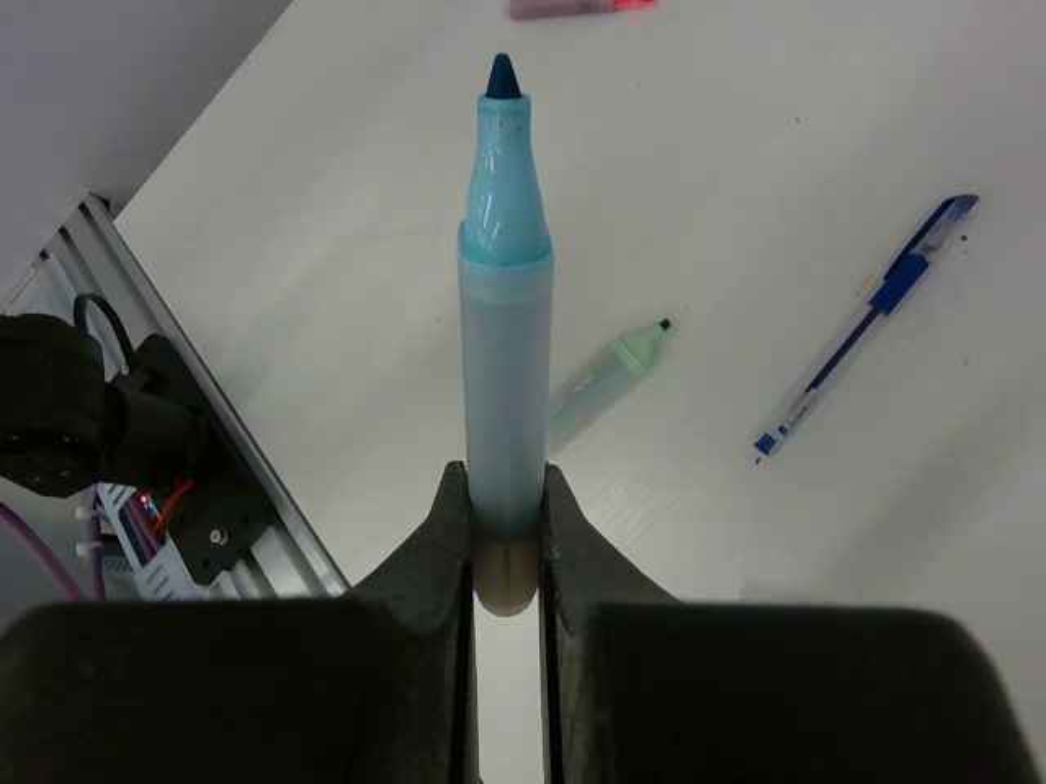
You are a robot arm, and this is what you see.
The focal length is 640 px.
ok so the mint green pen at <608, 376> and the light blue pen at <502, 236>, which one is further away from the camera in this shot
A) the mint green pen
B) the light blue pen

A

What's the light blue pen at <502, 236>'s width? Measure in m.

0.013 meters

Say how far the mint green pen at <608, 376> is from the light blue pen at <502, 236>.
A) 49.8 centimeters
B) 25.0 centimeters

B

